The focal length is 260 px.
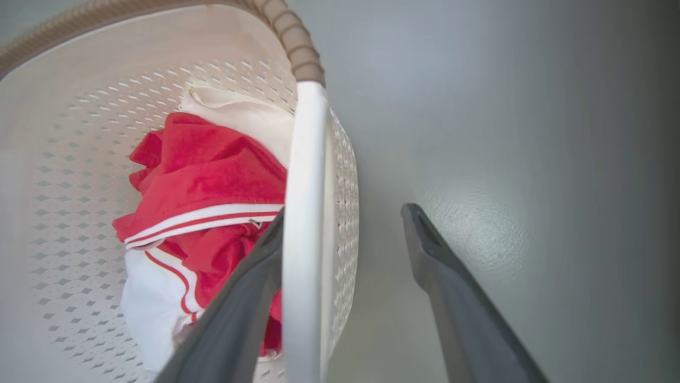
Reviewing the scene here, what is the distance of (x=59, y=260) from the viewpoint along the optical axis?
197 mm

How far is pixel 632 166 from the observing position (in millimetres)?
162

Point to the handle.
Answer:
(303, 212)

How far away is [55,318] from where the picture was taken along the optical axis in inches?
7.31

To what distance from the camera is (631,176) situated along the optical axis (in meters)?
0.16

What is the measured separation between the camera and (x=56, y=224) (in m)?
0.20
